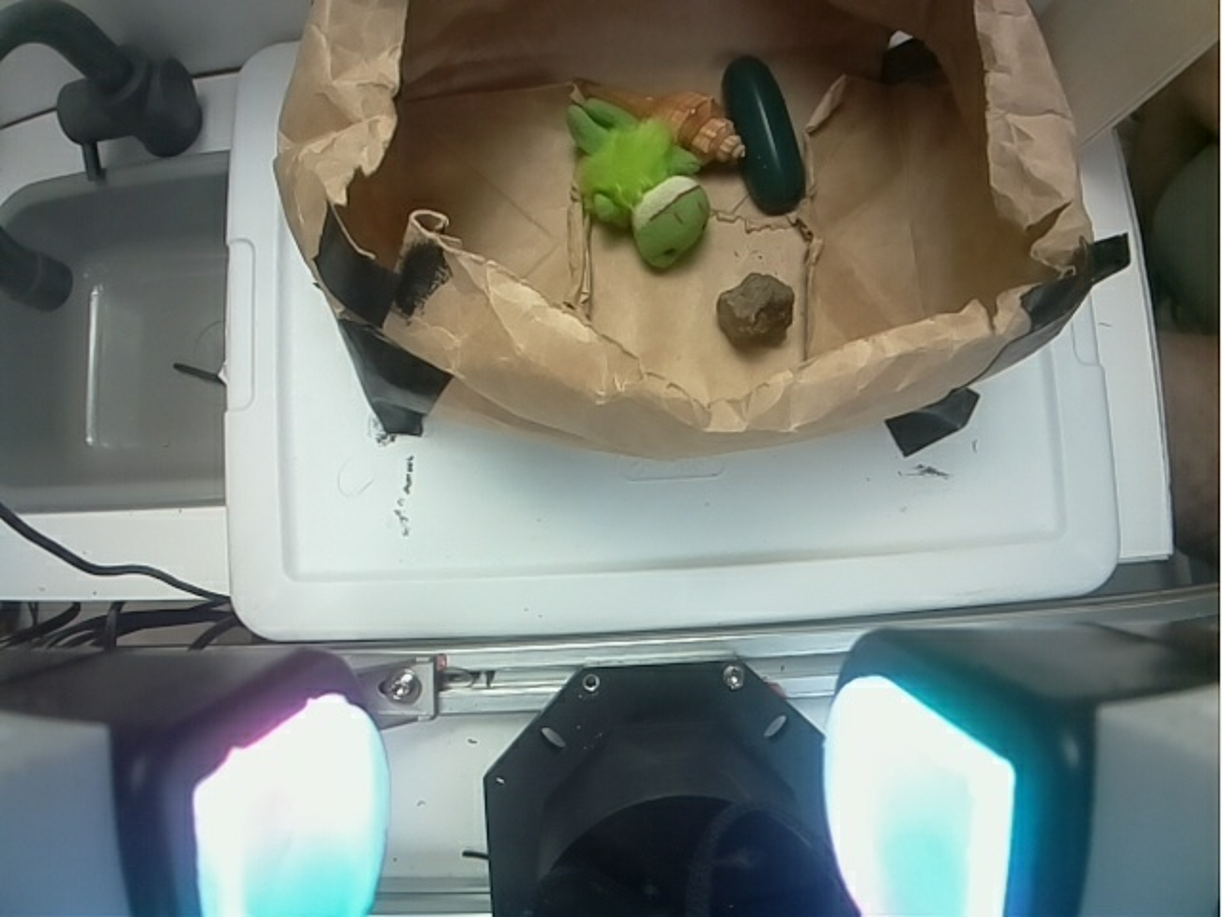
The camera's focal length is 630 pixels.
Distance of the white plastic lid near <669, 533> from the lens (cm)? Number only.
29.0
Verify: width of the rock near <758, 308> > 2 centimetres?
yep
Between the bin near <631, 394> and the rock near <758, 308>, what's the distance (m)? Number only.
0.144
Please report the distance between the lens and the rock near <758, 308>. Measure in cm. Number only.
27.0
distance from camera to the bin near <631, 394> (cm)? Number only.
15.2
